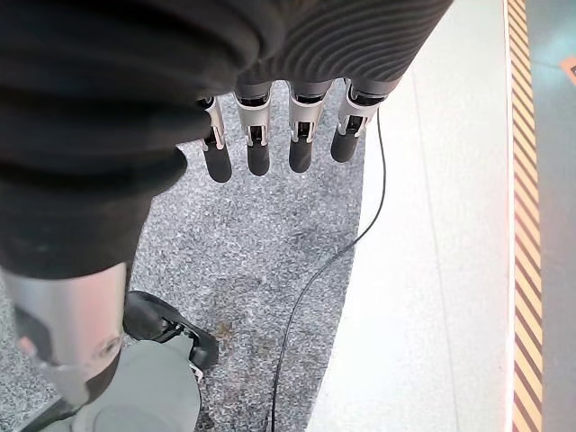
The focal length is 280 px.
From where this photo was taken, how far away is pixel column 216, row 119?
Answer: roughly 133 mm
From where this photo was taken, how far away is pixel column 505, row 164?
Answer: roughly 801 mm
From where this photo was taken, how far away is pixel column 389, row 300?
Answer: roughly 613 mm
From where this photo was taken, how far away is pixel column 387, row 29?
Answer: roughly 81 mm
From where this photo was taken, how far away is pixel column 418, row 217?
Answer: roughly 689 mm
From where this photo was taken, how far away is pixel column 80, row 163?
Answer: roughly 44 mm
